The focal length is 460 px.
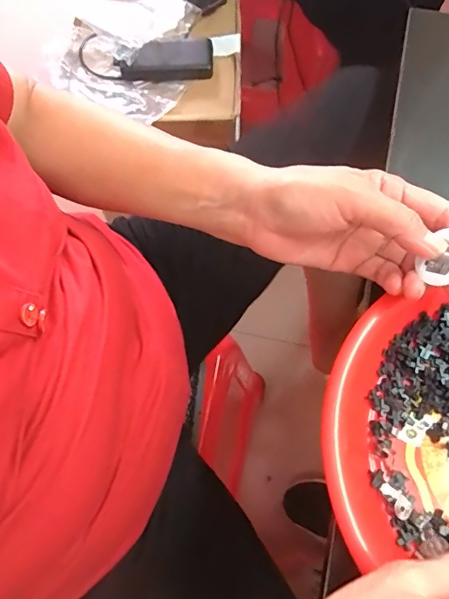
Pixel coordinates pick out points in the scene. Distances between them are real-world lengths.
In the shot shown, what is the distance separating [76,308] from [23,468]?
9.7 cm

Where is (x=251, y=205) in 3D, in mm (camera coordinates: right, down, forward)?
(17, -58, 281)

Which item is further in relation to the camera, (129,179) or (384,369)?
(129,179)

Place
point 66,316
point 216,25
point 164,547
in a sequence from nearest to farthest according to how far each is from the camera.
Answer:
point 66,316, point 164,547, point 216,25

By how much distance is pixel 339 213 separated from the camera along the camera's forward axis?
262 mm

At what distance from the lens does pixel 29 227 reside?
0.899 ft

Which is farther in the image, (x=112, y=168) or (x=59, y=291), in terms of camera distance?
(x=112, y=168)

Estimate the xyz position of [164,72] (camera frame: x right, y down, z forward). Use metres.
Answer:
(-0.101, -0.382, 0.775)

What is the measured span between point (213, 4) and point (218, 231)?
2.189 feet

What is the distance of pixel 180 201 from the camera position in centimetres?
31.5

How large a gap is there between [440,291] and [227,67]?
633mm

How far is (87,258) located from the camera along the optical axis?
32.2 centimetres

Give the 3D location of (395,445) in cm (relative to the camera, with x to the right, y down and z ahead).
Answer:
(10.2, 8.7, 27.4)

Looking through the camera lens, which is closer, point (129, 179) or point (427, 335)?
point (427, 335)

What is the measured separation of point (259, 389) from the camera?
3.288 ft

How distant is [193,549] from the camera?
1.386 ft

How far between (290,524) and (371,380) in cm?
73.8

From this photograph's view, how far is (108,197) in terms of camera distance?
34.8cm

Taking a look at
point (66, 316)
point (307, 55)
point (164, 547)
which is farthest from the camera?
point (307, 55)

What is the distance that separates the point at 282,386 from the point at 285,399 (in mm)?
31

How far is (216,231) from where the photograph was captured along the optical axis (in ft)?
1.04

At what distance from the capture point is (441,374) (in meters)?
0.28

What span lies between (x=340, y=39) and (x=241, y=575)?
35.95 inches
